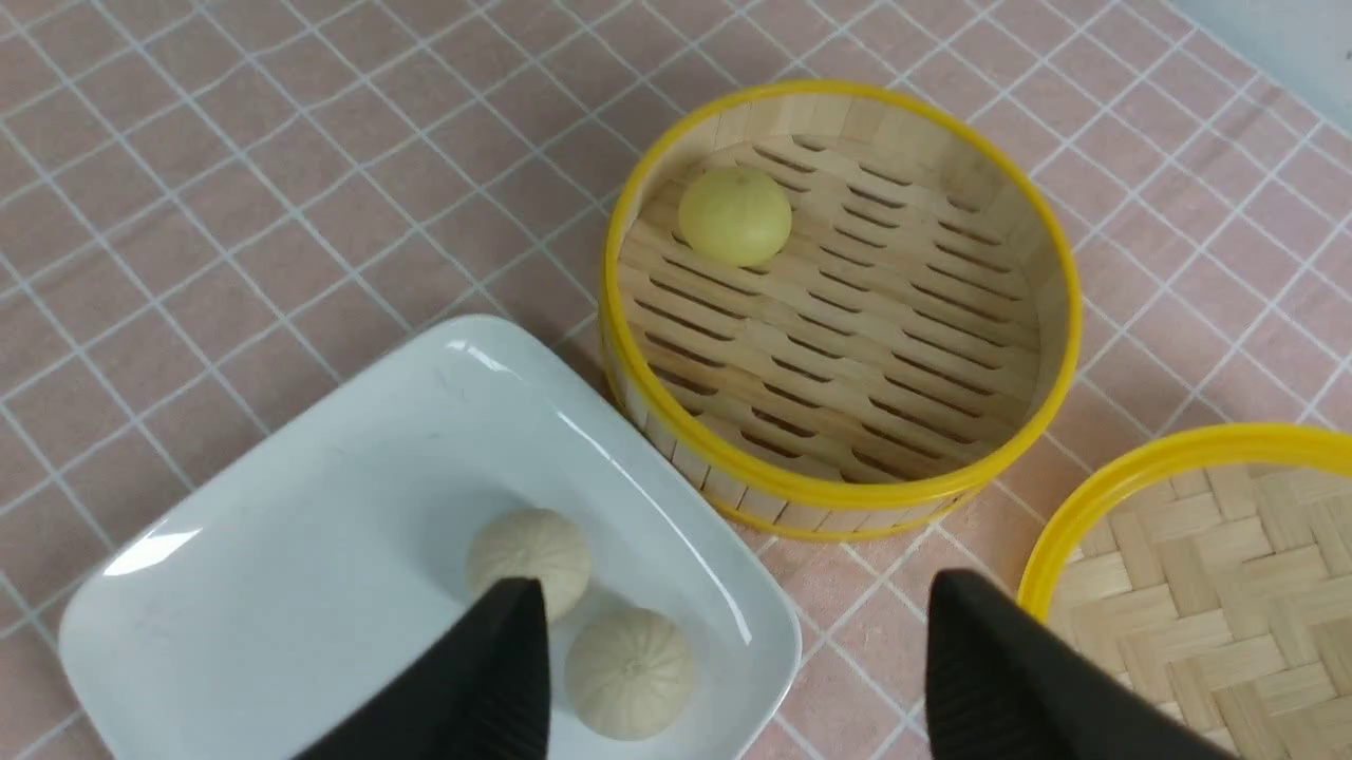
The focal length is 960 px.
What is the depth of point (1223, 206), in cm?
56.3
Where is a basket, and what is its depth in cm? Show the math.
Location: (842, 376)
Opposite edges: (665, 133), (998, 472)
Apparent size = √((998 − 665)² + (472 − 133)²) = 475 px
Actual size ≈ 22.3 cm
Distance = focal length × actual size / apparent size = 960 × 22.3 / 475 = 45.1 cm
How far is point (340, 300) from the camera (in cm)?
48.5
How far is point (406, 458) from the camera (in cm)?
45.2
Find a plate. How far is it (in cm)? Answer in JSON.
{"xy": [283, 592], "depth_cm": 42.2}
